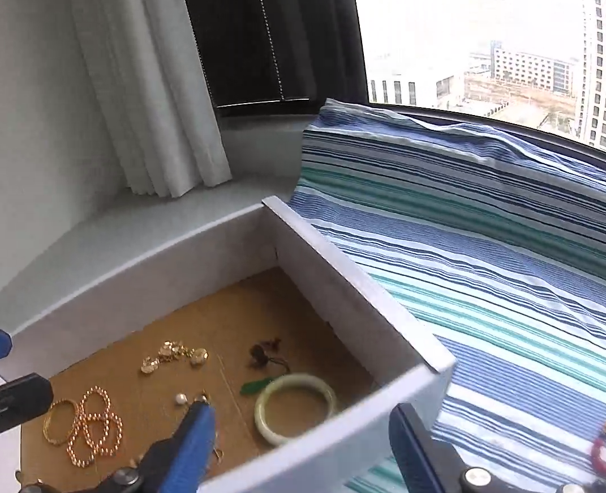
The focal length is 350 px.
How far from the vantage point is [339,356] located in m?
0.342

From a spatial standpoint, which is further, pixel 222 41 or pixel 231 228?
pixel 222 41

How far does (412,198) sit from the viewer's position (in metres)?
0.535

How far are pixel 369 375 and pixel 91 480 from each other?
0.315 m

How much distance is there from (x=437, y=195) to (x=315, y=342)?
0.306 metres

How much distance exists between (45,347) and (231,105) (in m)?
0.751

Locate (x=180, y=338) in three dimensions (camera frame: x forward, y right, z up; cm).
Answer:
(39.9, -15.2, -10.9)

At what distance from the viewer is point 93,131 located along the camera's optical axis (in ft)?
2.666

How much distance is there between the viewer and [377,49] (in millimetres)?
613

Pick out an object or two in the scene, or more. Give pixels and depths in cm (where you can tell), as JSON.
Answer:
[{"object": "pale jade bangle", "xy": [296, 415]}, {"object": "brown cardboard floor", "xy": [231, 319], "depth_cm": 41.3}, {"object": "blue-and-green striped bedspread", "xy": [561, 319], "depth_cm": 32.7}, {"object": "gold bead strand", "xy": [94, 432]}, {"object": "gold link bracelet", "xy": [170, 349]}]

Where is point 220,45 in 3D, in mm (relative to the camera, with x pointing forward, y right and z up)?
(775, -205, 530)

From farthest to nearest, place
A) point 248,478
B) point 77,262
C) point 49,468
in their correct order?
point 77,262, point 49,468, point 248,478

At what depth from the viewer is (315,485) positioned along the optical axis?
0.675 ft

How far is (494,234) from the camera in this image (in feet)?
1.529

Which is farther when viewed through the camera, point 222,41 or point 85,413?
point 222,41

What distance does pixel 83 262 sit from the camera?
0.646 m

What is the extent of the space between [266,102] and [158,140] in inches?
11.07

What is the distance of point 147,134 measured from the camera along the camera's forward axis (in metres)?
0.706
